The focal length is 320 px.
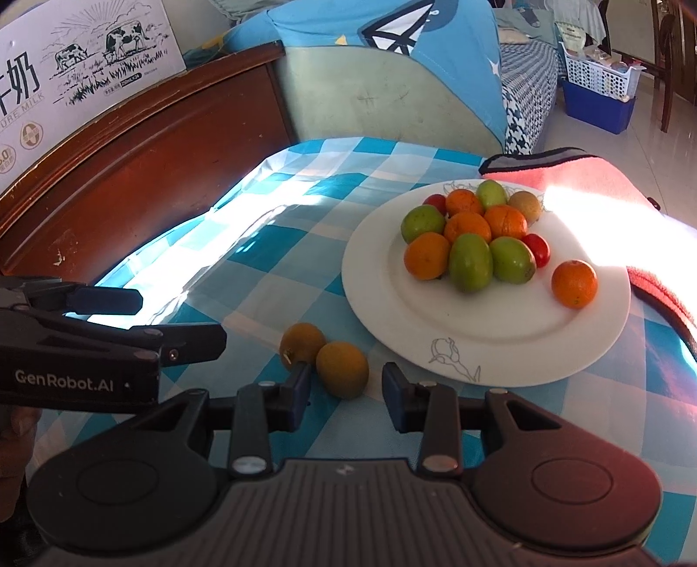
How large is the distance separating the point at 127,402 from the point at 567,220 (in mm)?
297

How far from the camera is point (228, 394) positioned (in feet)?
0.62

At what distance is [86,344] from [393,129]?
0.42 metres

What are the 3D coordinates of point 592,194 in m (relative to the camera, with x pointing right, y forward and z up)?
(0.222, 0.217, 0.088)

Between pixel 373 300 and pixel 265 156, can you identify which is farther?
pixel 265 156

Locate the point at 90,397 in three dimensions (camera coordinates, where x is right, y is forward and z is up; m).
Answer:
(-0.077, 0.073, -0.032)

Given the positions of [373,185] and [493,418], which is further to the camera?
[373,185]

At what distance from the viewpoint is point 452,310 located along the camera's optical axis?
0.19 m

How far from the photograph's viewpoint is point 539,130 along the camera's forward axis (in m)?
0.69

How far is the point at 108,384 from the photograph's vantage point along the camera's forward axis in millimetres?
76

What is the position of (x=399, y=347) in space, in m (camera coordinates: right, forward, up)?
(0.029, 0.167, -0.028)

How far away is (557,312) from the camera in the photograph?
0.17 metres

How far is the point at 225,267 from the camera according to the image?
0.922 ft

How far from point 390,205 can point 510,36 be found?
146.6 cm

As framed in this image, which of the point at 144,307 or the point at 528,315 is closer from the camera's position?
the point at 528,315

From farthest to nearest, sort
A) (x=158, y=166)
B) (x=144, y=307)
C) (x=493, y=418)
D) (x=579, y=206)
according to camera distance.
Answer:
(x=158, y=166) → (x=144, y=307) → (x=579, y=206) → (x=493, y=418)

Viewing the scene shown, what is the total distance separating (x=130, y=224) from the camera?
0.31 meters

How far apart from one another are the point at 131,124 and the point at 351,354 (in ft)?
1.07

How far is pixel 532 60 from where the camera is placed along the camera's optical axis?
0.71 metres

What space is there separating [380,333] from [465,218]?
0.325 ft

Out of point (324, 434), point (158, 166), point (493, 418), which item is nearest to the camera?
point (493, 418)

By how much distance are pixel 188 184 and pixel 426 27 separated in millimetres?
341

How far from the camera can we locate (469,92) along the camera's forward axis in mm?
295
